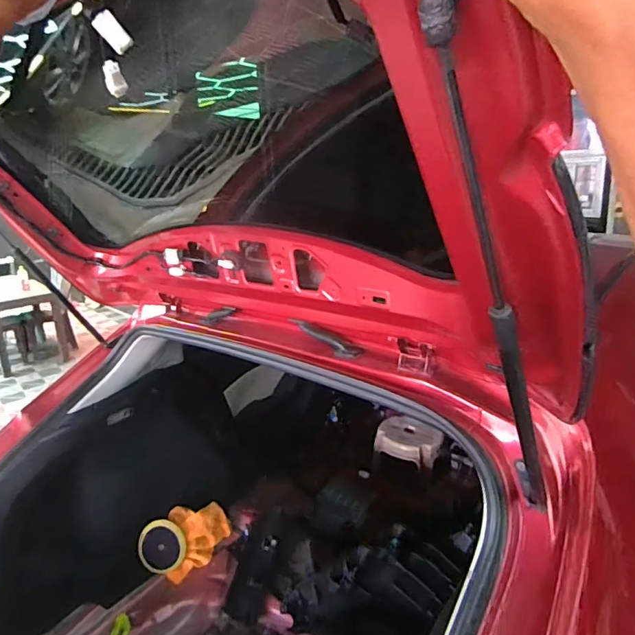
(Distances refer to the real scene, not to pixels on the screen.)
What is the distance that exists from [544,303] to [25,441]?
129.4cm

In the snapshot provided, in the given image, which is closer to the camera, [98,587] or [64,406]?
[64,406]

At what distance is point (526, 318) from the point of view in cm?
49.8

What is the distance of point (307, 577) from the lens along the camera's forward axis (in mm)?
1344

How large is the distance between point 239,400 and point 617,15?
6.478 feet

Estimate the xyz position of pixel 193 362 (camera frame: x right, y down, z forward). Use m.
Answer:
(-0.485, 0.174, 1.814)

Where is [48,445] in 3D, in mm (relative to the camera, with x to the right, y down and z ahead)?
(-730, 347, 1244)

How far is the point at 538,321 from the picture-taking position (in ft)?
1.608

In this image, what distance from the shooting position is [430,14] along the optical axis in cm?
26.9

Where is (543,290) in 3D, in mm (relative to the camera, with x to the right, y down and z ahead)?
(203, -25, 446)

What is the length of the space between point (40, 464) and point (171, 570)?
21.15 inches

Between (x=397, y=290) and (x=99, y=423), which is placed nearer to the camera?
(x=397, y=290)

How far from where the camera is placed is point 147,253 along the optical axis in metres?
1.148

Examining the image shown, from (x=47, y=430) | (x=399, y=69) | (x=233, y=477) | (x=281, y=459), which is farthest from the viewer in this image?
(x=281, y=459)

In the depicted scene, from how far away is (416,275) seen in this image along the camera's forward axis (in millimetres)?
688

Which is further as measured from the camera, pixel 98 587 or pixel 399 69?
pixel 98 587

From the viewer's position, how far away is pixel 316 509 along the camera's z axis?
194.2cm

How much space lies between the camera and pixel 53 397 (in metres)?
1.346

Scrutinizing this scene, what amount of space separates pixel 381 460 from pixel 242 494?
831 mm

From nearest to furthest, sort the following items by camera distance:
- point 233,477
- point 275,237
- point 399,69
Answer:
point 399,69 < point 275,237 < point 233,477

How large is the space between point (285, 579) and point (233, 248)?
1035mm

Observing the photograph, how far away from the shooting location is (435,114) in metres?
0.348

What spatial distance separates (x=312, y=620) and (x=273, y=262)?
98.2 cm
